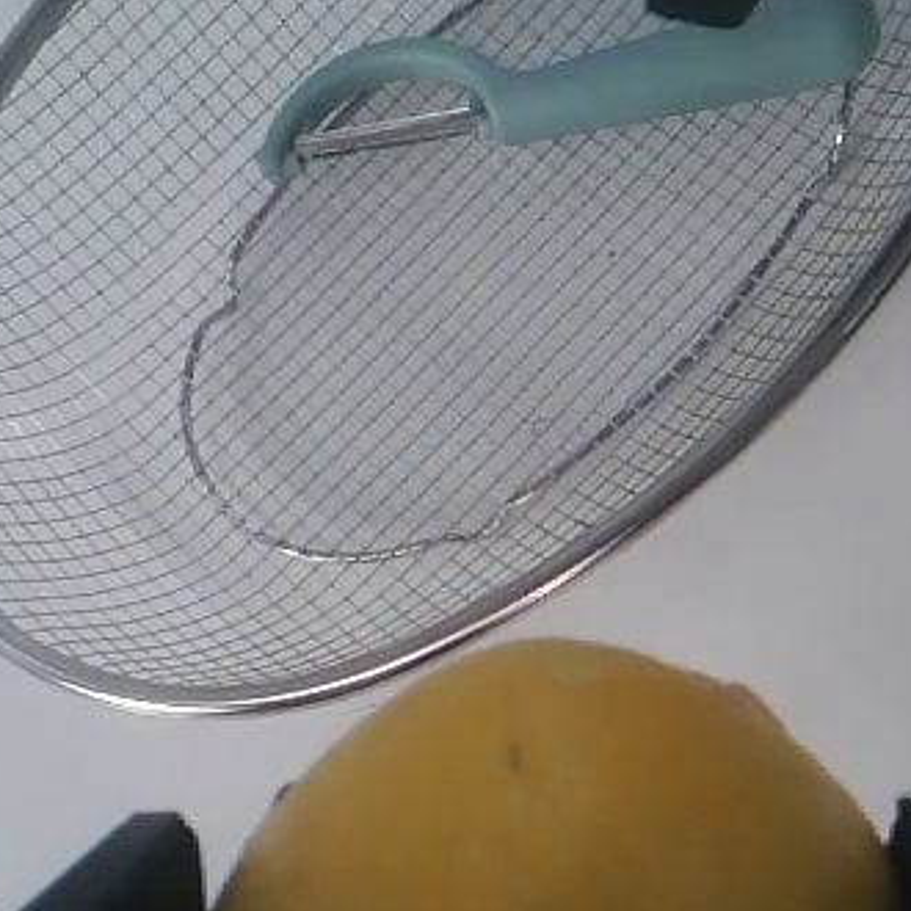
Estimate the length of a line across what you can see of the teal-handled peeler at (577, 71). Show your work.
Real span ≈ 16.6 cm
Endpoints: (274, 122), (879, 22)
Apparent span = √((879 - 274)² + (122 - 22)²) = 613 px
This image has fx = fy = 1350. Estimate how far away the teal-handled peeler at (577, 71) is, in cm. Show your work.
Distance from the camera = focal length × real span / apparent span = 1350 × 16.6 / 613 = 36.6 cm
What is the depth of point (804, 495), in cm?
32.6
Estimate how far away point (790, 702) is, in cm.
31.5
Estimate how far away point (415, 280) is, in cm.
36.9
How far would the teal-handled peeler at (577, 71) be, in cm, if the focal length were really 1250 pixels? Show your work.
Distance from the camera = focal length × real span / apparent span = 1250 × 16.6 / 613 = 33.8 cm
